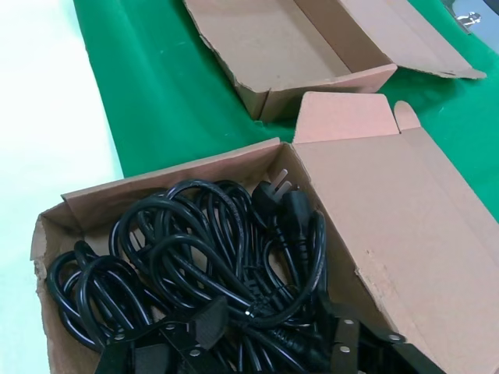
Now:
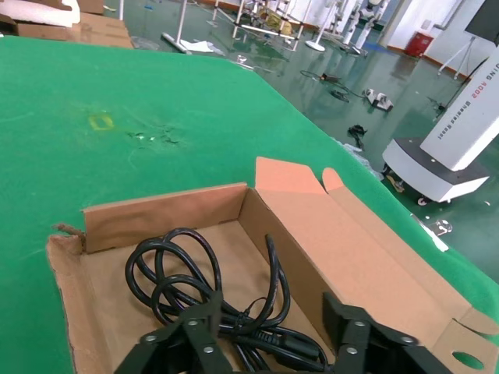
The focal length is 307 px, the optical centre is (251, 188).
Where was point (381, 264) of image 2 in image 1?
[400, 28]
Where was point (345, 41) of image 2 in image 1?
out of view
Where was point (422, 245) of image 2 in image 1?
[443, 26]
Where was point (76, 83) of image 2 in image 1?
out of view
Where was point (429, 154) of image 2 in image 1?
out of view
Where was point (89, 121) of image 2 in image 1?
out of view
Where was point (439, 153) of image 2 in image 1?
out of view
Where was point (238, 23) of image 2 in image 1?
out of view
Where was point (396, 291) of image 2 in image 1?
[406, 44]
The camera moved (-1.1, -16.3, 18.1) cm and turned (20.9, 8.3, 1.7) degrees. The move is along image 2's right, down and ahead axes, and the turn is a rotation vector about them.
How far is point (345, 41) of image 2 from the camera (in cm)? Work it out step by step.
Same point in image 1: out of view, so can't triangulate
Depth ≈ 533.0 cm
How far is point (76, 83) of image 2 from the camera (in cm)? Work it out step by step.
Same point in image 1: out of view, so can't triangulate
Depth ≈ 50.2 cm
